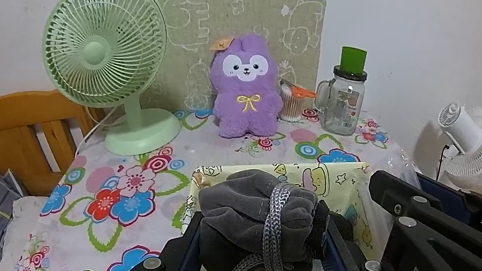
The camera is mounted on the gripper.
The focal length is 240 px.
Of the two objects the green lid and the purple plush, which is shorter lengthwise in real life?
green lid
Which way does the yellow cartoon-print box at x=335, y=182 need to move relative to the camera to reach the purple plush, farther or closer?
farther
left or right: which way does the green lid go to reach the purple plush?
left
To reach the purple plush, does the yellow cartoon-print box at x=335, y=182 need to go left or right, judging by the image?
left
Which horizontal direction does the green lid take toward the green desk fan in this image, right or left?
left
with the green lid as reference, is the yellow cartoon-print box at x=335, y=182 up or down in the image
down
